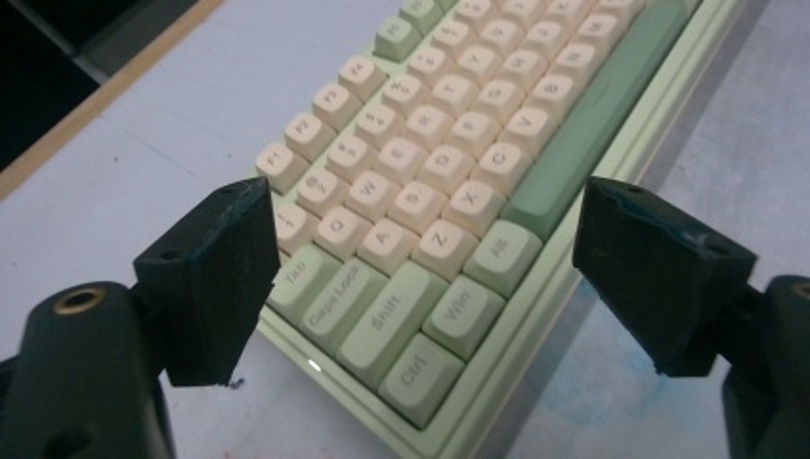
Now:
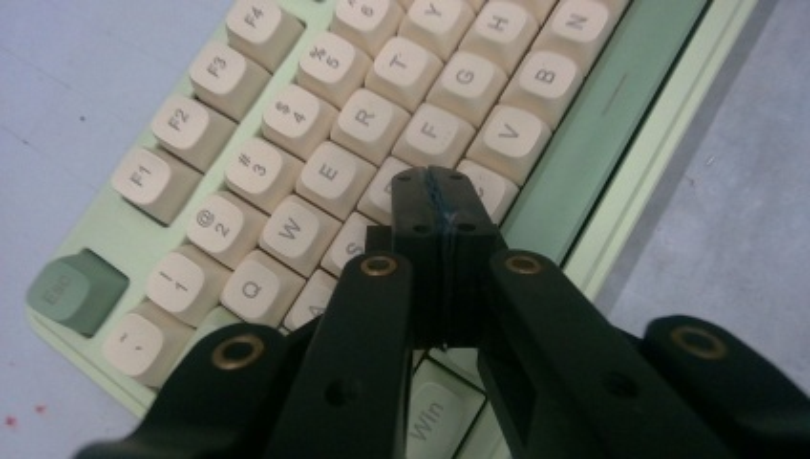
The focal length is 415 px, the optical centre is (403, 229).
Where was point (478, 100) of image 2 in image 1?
[503, 105]
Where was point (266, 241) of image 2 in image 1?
[352, 195]
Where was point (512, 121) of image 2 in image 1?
[527, 115]
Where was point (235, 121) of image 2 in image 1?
[337, 131]
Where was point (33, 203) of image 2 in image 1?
[186, 208]
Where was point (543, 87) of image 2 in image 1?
[550, 95]
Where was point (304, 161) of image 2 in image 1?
[380, 149]
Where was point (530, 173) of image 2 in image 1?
[542, 149]
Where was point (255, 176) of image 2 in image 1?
[347, 156]
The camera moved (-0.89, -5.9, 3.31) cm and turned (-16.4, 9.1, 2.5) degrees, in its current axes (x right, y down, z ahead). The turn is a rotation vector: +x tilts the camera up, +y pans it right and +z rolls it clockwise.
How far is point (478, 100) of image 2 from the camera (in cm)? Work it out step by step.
Match in image 1: (503, 105)
Lens distortion: small
Without the rotation = (503, 105) rotated by (16.4, -9.1, -2.5) degrees = (435, -39)
Parallax in y = -39 - 100 = -139 px
Pixels from centre = -39 - 229 = -268 px
Depth = (focal length * move down - pixels from centre * move ahead) / parallax = (415 * (-5.9) - (-268) * 3.31) / (-139) = (-2448.5 - (-887.08)) / (-139) = -1561.42 / (-139) = 11.2 cm
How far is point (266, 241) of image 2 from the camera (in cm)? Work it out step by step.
Match in image 1: (352, 195)
Lens distortion: small
Without the rotation = (352, 195) rotated by (16.4, -9.1, -2.5) degrees = (272, 69)
Parallax in y = 69 - 241 = -172 px
Pixels from centre = 69 - 229 = -160 px
Depth = (focal length * move down - pixels from centre * move ahead) / parallax = (415 * (-5.9) - (-160) * 3.31) / (-172) = (-2448.5 - (-529.6)) / (-172) = -1918.9 / (-172) = 11.2 cm
